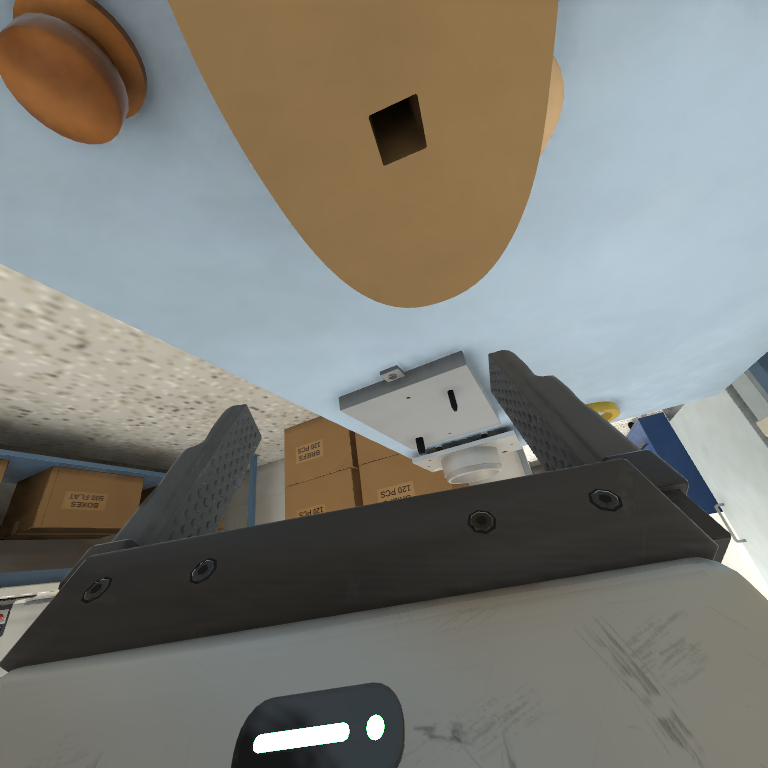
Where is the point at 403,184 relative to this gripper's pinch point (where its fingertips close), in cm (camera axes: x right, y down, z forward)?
(1.4, -7.6, -3.7)

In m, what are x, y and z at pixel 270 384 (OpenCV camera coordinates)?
(-0.132, 0.001, 0.382)

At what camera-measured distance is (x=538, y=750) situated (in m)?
0.032

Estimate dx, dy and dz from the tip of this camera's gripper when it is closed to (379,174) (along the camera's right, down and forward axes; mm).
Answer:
(5, -77, -41)

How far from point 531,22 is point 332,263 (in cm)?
9.2

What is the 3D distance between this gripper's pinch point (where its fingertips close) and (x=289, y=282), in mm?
148

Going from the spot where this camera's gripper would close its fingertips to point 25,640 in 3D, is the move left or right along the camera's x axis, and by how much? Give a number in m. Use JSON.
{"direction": "left", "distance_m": 0.053}

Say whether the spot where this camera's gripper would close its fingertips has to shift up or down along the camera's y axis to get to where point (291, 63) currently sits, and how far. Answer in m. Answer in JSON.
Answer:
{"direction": "up", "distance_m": 0.088}

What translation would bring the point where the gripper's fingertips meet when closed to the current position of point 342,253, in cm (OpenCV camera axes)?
(-1.0, -6.0, -1.6)

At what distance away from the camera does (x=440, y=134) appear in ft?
0.338

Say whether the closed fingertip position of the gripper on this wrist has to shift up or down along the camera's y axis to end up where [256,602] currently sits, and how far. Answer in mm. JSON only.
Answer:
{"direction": "down", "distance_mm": 28}

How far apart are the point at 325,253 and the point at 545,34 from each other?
9.1 cm

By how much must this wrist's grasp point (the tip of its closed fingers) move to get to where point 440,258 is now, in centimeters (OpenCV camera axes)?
(3.2, -6.2, -0.6)

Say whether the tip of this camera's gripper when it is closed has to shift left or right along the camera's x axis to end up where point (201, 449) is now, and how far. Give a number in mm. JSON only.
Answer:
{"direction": "left", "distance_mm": 60}

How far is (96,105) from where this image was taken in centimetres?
12.0

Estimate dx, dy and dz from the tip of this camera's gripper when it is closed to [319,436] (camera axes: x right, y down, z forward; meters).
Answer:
(-0.415, 0.337, 1.995)

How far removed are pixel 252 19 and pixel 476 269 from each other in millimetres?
113

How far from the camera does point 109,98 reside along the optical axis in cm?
12.1

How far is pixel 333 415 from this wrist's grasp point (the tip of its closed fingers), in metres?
0.341

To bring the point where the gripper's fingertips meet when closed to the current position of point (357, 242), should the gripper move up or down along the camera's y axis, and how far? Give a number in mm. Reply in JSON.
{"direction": "up", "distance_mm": 63}
